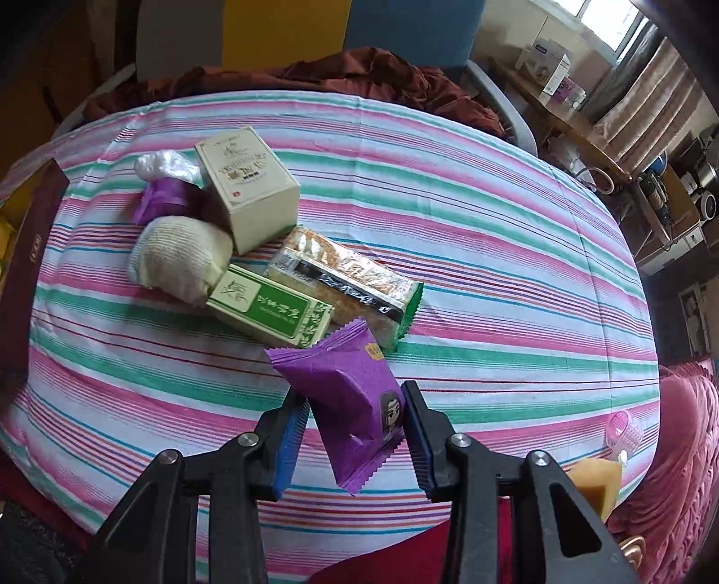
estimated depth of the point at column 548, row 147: 619 mm.
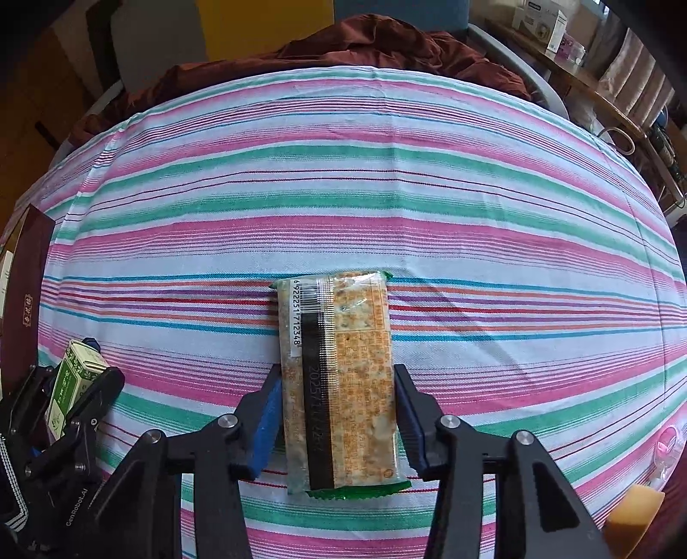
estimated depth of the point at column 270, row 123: 180 mm.
